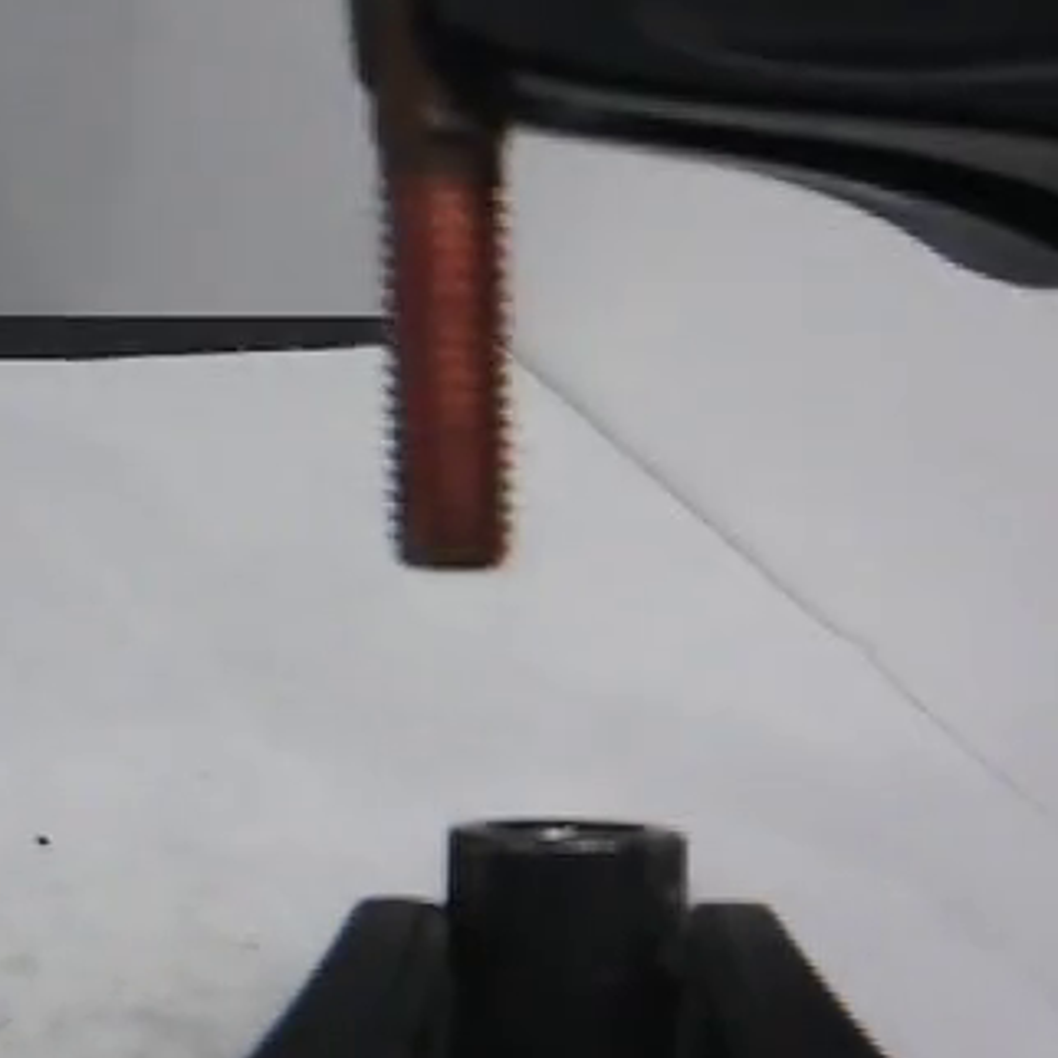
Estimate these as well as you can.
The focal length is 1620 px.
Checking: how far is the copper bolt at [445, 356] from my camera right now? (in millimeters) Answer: 111mm
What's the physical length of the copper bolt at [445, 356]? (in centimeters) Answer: 2.9cm
